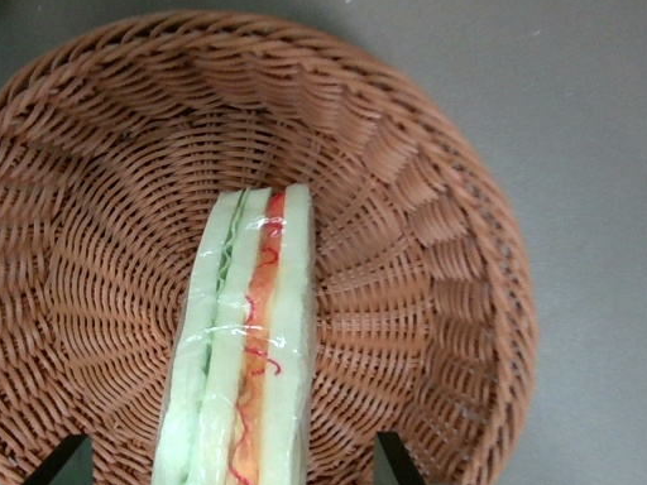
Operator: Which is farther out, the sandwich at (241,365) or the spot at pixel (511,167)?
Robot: the spot at pixel (511,167)
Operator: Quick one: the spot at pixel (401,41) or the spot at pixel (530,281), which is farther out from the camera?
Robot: the spot at pixel (401,41)
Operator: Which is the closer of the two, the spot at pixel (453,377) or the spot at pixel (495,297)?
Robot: the spot at pixel (495,297)
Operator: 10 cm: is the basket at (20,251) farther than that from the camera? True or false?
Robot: true
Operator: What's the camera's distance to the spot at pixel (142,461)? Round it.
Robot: 28 cm
